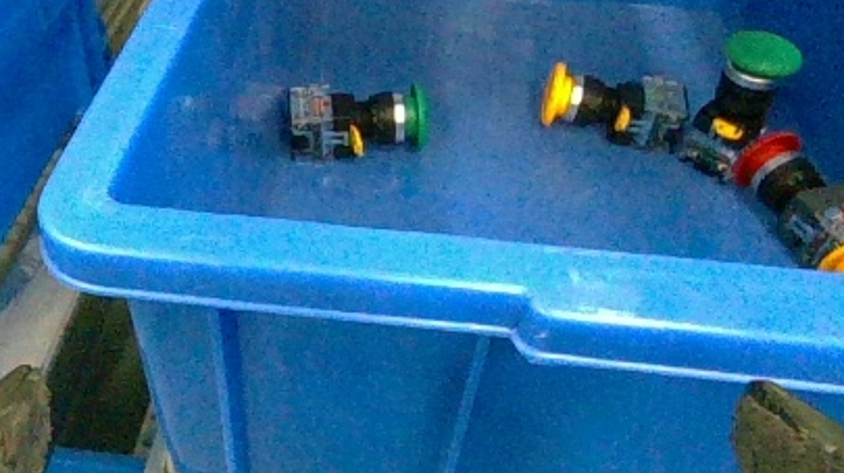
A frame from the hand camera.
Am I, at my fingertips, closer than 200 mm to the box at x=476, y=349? yes
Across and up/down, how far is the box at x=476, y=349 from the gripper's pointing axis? 34 mm right; 64 mm down
